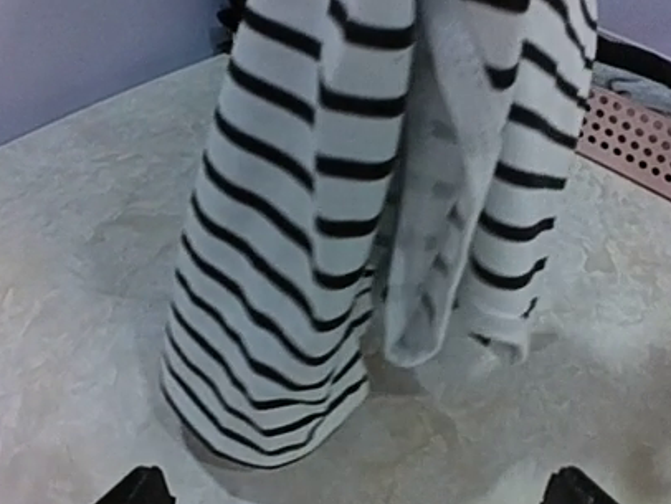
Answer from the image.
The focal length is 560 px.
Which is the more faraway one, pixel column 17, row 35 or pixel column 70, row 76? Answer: Pixel column 70, row 76, I'd say.
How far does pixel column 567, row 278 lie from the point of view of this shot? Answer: I'd say 0.40 m.
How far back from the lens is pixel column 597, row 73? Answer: The camera is 0.47 m from pixel column 597, row 73.
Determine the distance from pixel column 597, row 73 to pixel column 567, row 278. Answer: Looks like 0.21 m.
